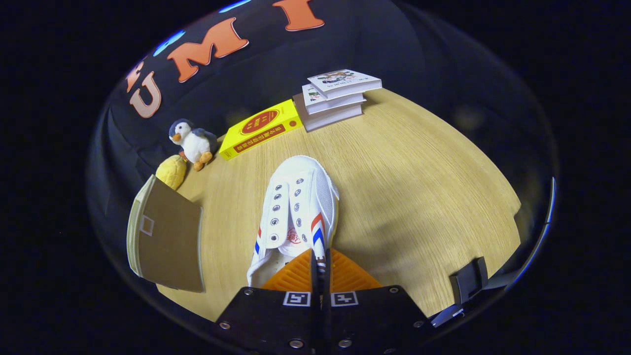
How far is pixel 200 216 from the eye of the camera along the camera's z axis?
32.9 centimetres

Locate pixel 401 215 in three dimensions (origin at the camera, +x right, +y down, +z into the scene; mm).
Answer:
(113, 50, 205)

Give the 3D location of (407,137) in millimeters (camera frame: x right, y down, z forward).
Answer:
(185, -112, 295)

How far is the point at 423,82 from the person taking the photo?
56.2 cm

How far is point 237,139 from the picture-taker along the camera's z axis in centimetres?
43.5

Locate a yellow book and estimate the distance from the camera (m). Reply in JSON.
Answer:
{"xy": [261, 129], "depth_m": 0.424}

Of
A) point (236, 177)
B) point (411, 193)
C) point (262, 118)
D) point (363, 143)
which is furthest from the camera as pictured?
point (262, 118)

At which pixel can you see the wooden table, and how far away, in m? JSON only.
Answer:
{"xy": [419, 187], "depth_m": 0.221}

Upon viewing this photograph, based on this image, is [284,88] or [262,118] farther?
[284,88]

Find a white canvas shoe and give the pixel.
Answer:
(296, 207)

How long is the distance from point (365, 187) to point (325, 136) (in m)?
0.193

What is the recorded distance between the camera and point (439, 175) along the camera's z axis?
21.9 cm

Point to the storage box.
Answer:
[167,241]

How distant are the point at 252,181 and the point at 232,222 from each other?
116 millimetres

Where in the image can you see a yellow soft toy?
(173, 171)

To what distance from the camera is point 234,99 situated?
56.7 centimetres

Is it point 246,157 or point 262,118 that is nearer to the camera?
point 246,157

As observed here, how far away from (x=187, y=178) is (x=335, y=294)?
0.731 meters

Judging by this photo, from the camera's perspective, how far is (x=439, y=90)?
0.556m

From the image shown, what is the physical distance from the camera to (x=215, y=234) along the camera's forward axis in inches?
11.14

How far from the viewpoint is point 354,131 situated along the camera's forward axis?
14.03 inches

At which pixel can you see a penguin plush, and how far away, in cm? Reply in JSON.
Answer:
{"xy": [192, 142], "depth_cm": 42.7}

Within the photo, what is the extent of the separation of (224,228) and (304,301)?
302 mm
